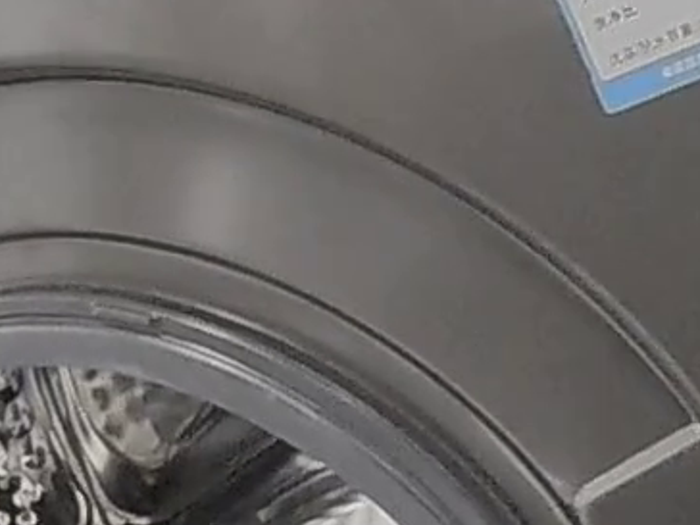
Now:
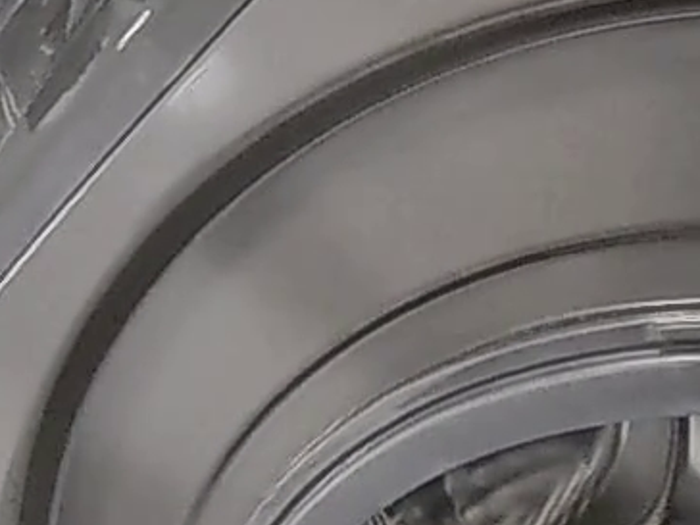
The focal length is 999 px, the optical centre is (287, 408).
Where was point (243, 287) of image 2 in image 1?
out of view
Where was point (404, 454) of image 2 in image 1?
out of view
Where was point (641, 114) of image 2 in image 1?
[102, 153]
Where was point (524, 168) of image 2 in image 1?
[26, 173]
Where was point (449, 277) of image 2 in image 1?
out of view
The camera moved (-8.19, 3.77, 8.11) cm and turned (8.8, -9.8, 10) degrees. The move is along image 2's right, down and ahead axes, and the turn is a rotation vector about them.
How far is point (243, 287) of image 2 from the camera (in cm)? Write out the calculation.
Same point in image 1: out of view, so can't triangulate
Depth by eye ~ 24.9 cm
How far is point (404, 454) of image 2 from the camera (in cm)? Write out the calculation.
Same point in image 1: out of view, so can't triangulate
Depth by eye ~ 23.9 cm
